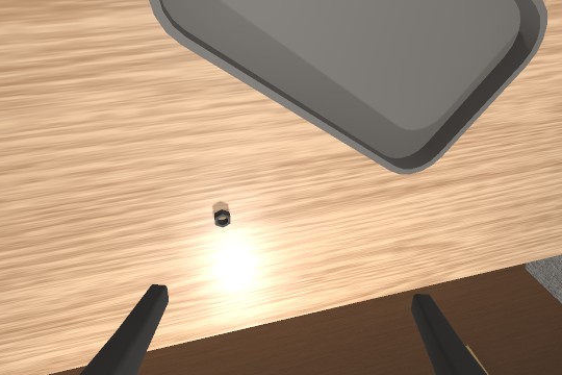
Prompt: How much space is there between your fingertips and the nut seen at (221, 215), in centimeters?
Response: The fingertips are 25.1 centimeters from the nut seen at (221, 215).

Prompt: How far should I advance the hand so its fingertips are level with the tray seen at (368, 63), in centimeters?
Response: Around 24.0 centimeters forward.

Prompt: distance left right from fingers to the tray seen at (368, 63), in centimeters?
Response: Something like 6.7 centimeters right.

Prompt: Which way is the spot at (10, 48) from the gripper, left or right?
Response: Left!

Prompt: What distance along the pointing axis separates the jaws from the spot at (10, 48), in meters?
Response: 0.164 meters from the fingertips.

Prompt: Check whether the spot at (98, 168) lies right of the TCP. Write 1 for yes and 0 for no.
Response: 0

